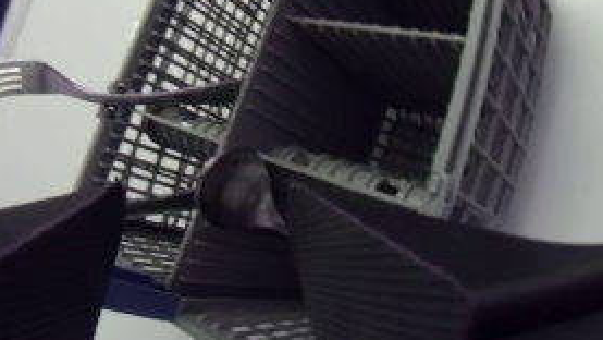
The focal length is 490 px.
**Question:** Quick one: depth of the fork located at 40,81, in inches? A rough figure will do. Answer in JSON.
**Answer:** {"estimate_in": 7}

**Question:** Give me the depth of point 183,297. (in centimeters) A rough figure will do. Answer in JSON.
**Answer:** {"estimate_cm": 17}

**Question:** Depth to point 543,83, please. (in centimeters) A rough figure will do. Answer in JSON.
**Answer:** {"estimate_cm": 23}

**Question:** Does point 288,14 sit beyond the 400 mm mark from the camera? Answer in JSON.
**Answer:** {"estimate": false}

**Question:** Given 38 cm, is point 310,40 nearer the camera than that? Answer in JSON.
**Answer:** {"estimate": true}

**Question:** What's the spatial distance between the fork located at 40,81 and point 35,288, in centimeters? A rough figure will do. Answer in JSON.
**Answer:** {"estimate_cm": 16}

